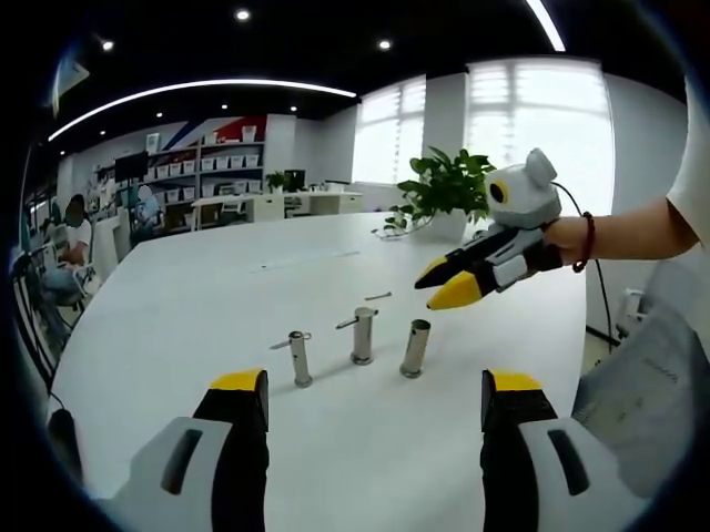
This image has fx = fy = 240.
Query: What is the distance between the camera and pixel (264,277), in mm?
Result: 446 mm
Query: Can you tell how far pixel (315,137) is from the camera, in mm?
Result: 5083 mm
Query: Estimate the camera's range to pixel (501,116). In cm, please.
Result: 191.5 cm
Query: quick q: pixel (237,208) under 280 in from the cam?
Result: yep
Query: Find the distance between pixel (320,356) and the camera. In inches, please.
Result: 10.2 in
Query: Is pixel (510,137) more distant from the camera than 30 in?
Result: yep
